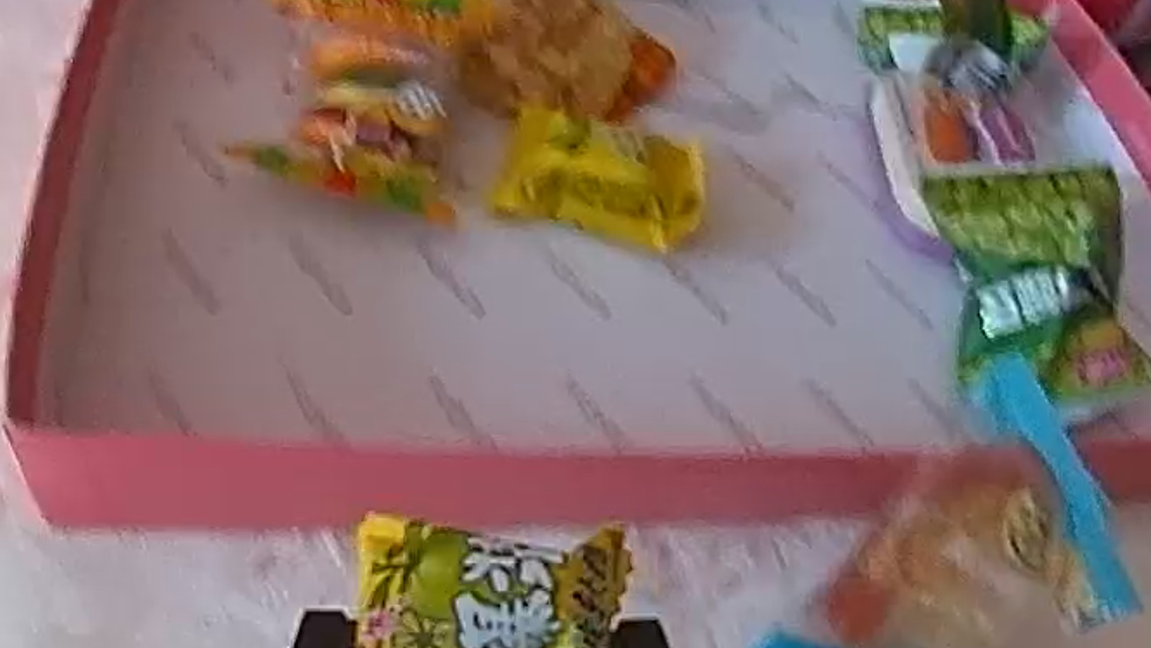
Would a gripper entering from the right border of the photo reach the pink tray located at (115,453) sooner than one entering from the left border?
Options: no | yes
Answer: no
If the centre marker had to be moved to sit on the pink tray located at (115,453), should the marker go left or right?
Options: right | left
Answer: left
